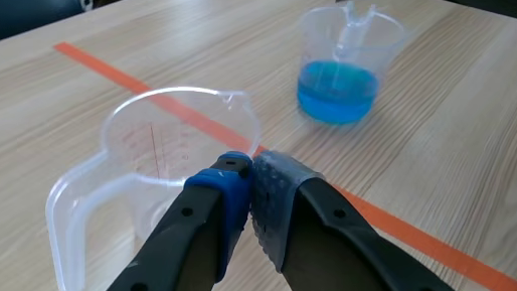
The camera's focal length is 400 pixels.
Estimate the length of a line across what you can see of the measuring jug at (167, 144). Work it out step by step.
True size ~ 14.1 cm
Opposite edges: (50, 241), (232, 91)
Size in pixels = sqrt((232 - 50)**2 + (241 - 91)**2) = 236 px
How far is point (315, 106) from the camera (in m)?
0.38
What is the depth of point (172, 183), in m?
0.20
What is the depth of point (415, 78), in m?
0.48
